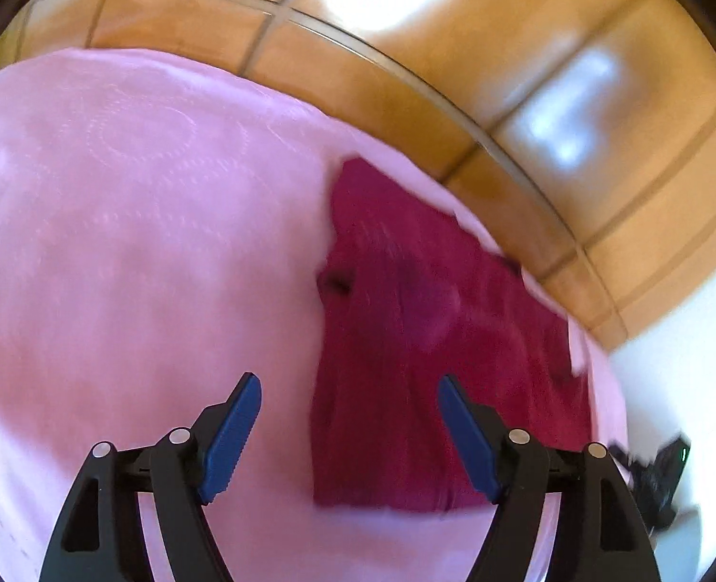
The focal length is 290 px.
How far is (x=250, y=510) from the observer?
0.100 meters

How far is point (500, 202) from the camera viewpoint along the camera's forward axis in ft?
1.645

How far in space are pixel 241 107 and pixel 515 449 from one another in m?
0.388

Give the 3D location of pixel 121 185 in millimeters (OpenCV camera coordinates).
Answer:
(-165, -76, 146)

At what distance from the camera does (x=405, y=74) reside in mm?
352

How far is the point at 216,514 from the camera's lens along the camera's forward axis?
9.0cm

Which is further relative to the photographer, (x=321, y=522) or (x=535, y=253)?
(x=535, y=253)

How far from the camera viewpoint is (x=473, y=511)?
16.2cm

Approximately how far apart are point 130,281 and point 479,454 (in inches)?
7.02

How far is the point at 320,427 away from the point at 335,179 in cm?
24.1

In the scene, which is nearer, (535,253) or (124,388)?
(124,388)

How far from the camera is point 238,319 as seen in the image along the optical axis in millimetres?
156

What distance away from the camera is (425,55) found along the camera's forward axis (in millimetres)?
324

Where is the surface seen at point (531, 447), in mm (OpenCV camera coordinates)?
(50, 44, 64)

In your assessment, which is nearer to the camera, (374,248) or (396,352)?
(396,352)

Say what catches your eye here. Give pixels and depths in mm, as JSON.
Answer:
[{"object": "pink bedspread", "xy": [135, 247], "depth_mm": 136}, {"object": "dark red garment", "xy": [427, 366], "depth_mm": 200}]

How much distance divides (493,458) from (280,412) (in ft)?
0.362

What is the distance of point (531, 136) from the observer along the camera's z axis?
0.393 m
